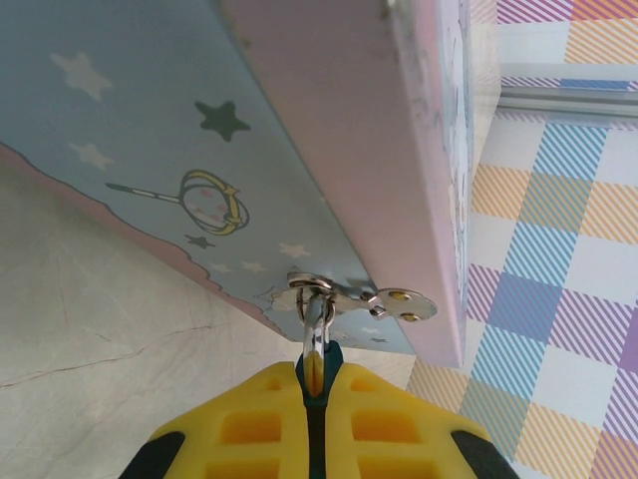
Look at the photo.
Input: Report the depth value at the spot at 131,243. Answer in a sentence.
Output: The distance between the camera and the spot at 131,243 comes out to 5.3in.
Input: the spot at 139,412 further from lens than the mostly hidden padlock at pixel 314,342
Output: yes
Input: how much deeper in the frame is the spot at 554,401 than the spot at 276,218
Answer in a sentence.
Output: The range offset of the spot at 554,401 beyond the spot at 276,218 is 19.3in.
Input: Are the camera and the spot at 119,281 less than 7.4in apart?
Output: yes
